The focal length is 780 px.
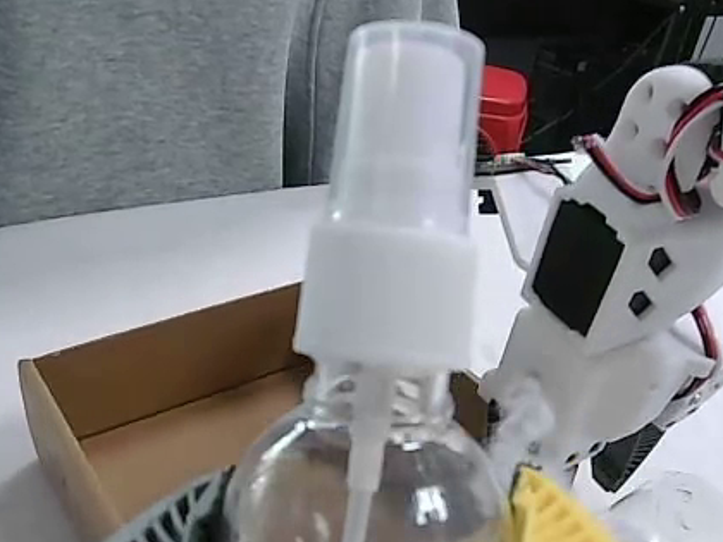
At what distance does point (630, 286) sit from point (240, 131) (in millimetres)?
352

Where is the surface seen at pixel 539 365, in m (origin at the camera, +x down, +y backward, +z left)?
(0.030, -0.250, -0.057)

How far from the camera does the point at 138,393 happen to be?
1.117 ft

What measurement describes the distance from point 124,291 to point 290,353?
0.378ft

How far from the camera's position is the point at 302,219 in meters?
0.534

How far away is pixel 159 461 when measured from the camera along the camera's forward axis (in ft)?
1.075

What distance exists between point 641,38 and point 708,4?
0.282m

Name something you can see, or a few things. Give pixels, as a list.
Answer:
- capped spray bottle (365, 517)

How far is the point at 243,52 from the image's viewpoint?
49.1 cm

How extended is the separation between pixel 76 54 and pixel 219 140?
106 mm

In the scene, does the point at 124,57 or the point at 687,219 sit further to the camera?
the point at 124,57

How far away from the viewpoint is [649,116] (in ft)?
0.682

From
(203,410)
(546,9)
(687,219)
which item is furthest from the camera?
(546,9)

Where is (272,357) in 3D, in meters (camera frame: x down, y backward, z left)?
(0.043, -0.381, 0.044)

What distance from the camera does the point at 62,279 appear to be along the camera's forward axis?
444 millimetres

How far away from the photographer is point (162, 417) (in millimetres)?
353

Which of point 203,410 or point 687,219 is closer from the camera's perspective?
point 687,219

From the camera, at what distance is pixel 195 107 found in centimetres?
49.5
